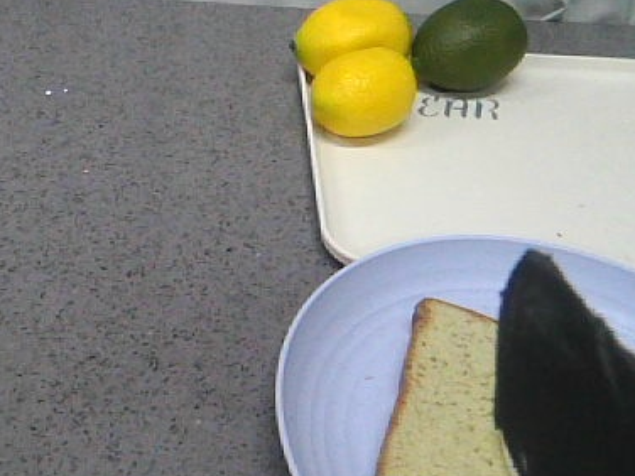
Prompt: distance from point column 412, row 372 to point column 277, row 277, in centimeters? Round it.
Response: 10

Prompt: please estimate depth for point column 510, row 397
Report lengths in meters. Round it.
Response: 0.10

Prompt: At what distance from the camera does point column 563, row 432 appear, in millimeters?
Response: 93

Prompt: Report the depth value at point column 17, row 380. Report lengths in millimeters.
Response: 362

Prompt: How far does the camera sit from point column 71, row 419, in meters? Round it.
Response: 0.35

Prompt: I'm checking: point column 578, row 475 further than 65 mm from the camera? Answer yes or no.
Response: yes

